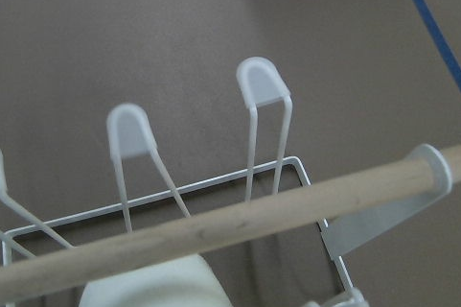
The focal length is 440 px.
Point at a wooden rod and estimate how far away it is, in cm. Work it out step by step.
Location: (238, 223)
Opposite edges: (140, 231), (149, 264)
Size in pixels = √((149 − 140)² + (264 − 231)²) = 34 px
True size ≈ 1.2 cm
Depth = focal length × true size ÷ size in pixels = 440 × 1.2 ÷ 34 = 15.5 cm
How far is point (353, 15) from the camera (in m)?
0.403
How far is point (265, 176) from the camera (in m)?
0.345
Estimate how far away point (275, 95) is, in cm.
20.2
